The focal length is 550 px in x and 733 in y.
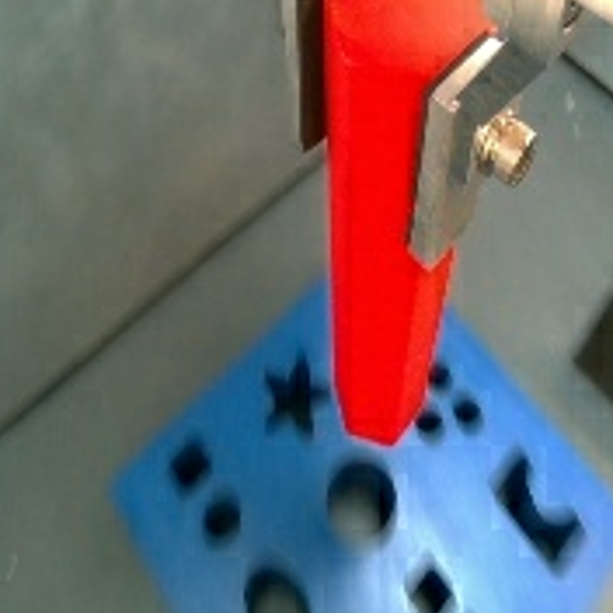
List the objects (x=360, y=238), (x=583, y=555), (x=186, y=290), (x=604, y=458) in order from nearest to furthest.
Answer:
(x=360, y=238) → (x=583, y=555) → (x=604, y=458) → (x=186, y=290)

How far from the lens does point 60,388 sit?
1.377ft

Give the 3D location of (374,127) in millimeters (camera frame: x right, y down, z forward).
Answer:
(16, -32, 128)

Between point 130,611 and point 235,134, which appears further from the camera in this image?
point 235,134

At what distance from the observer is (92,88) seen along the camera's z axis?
404 mm

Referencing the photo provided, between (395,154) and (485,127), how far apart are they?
0.026 metres

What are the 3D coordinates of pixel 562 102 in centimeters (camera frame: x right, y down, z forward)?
(26.5, -15.8, 54.2)

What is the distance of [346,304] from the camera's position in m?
0.180

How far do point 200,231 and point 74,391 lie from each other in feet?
0.431

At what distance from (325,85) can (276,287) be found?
0.312 m

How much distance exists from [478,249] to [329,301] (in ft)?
0.521

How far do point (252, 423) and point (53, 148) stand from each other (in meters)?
0.207

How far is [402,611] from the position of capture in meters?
0.306

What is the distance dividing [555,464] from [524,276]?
15.4 centimetres

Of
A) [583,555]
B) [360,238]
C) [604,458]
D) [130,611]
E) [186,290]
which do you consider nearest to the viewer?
[360,238]

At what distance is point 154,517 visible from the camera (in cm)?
33.0

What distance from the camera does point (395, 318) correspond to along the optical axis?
17.4 cm

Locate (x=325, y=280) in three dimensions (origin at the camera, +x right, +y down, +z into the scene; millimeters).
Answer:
(15, -15, 399)

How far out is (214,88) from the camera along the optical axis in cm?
44.5

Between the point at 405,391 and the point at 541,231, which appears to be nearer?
the point at 405,391

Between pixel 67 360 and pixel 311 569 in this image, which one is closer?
pixel 311 569

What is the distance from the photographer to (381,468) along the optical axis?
0.343 meters

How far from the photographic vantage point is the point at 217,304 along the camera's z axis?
44.7cm
